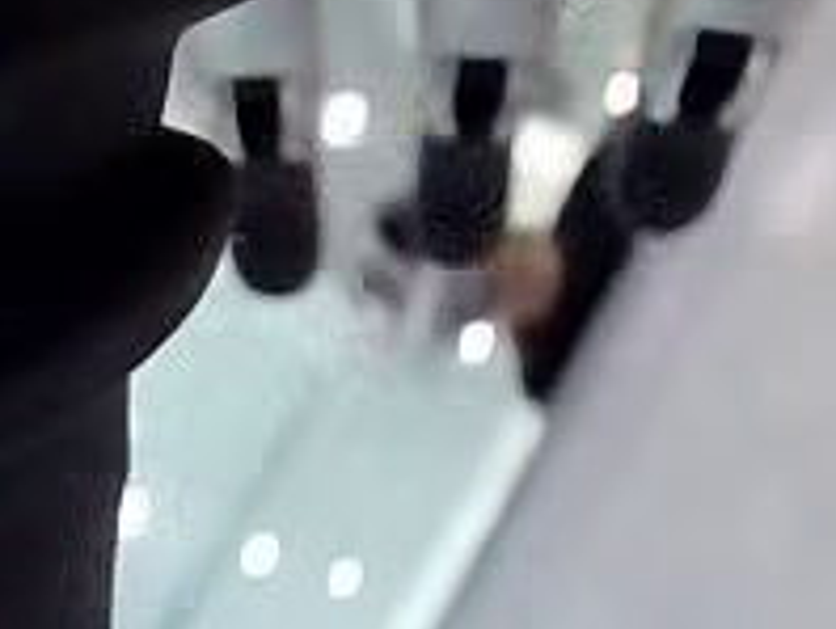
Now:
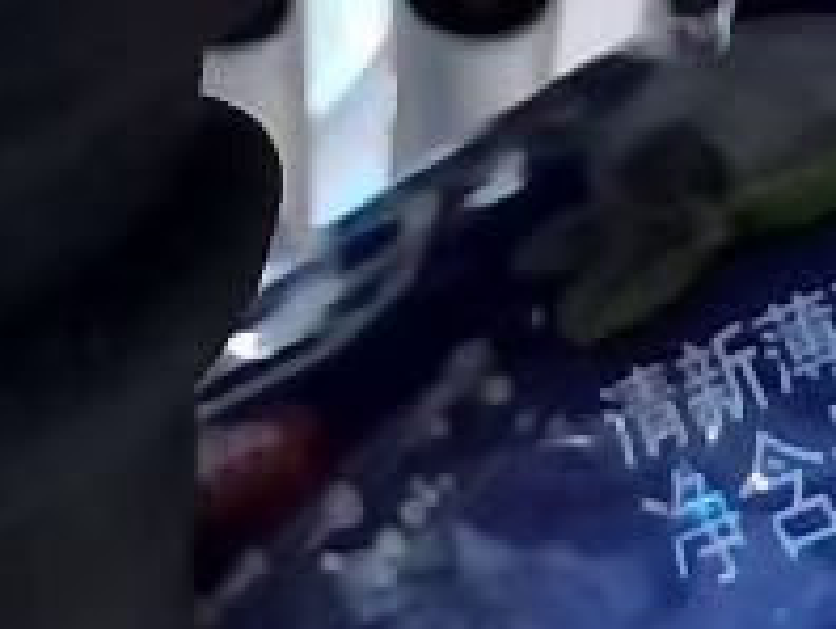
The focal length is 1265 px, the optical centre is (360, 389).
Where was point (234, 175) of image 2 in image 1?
on the gripper
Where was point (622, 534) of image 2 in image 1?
out of view
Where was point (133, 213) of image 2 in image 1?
on the gripper
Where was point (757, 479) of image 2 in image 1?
out of view
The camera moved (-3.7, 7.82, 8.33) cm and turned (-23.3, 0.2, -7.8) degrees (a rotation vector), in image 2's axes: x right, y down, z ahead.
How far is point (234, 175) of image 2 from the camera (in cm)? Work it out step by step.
Match in image 1: it moves with the camera, so can't triangulate
Depth ≈ 7.4 cm
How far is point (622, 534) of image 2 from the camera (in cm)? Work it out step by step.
Match in image 1: out of view, so can't triangulate
Depth ≈ 8.7 cm
